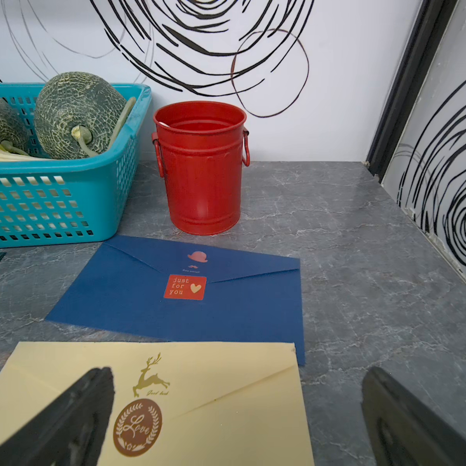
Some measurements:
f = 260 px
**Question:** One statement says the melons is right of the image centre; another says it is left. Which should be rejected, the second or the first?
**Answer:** the first

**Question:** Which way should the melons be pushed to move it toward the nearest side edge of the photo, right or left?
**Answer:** left

